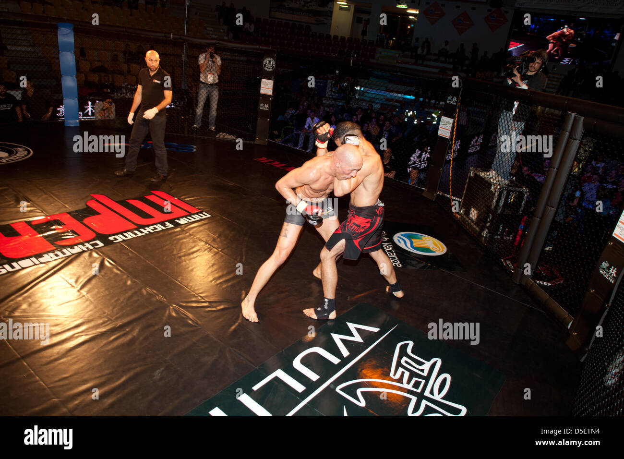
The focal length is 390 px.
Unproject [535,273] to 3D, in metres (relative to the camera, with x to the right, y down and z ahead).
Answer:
(2.55, 0.51, 4.48)

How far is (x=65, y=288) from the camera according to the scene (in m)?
3.29

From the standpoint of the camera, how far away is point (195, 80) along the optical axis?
1066cm

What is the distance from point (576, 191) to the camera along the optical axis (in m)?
6.29

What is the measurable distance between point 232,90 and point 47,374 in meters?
8.85

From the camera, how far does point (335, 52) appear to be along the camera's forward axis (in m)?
16.7

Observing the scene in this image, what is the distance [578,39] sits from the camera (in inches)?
615

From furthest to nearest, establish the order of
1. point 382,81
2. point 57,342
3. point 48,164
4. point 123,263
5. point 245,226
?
point 382,81, point 48,164, point 245,226, point 123,263, point 57,342

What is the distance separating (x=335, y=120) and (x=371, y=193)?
17.4ft

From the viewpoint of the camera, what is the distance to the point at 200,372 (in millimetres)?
2670

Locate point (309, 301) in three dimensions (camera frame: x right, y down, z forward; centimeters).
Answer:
(-2, 66, 359)

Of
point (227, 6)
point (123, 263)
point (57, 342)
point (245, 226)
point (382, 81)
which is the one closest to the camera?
point (57, 342)

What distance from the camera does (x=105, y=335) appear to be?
2.87 meters

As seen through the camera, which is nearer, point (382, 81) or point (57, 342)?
point (57, 342)

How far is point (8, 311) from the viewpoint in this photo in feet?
9.66

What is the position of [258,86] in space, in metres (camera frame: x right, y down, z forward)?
(-1.34, -3.61, 9.91)

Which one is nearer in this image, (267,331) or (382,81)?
(267,331)

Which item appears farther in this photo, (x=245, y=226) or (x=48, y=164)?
(x=48, y=164)

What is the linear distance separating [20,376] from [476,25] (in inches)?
796

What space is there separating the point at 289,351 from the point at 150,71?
4289mm

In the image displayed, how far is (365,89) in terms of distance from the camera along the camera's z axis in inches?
484

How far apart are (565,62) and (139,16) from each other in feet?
54.6

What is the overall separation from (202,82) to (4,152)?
369 centimetres
